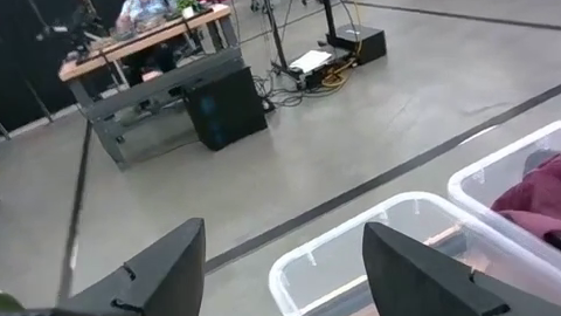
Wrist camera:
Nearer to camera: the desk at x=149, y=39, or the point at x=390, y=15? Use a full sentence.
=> Comparing how far the desk at x=149, y=39 and the point at x=390, y=15 are from the camera, the nearer is the desk at x=149, y=39.
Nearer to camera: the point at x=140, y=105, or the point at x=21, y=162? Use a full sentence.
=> Comparing how far the point at x=140, y=105 and the point at x=21, y=162 are from the camera, the nearer is the point at x=140, y=105.
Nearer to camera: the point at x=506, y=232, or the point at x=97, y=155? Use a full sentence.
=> Comparing how far the point at x=506, y=232 and the point at x=97, y=155 are from the camera, the nearer is the point at x=506, y=232.
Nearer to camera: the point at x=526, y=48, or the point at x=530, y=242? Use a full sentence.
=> Comparing how far the point at x=526, y=48 and the point at x=530, y=242 are from the camera, the nearer is the point at x=530, y=242.
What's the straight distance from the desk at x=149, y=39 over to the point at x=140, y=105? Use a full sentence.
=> The desk at x=149, y=39 and the point at x=140, y=105 sit about 0.64 m from each other.
